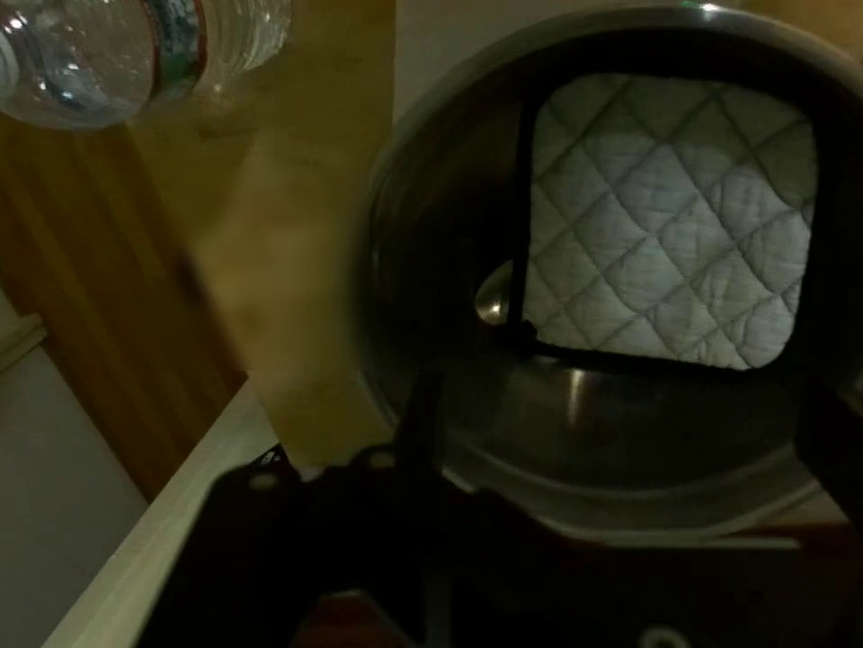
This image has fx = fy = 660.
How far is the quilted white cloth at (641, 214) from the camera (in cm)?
32.3
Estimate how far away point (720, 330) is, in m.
0.35
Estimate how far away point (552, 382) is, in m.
0.39
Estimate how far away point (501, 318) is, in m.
0.38
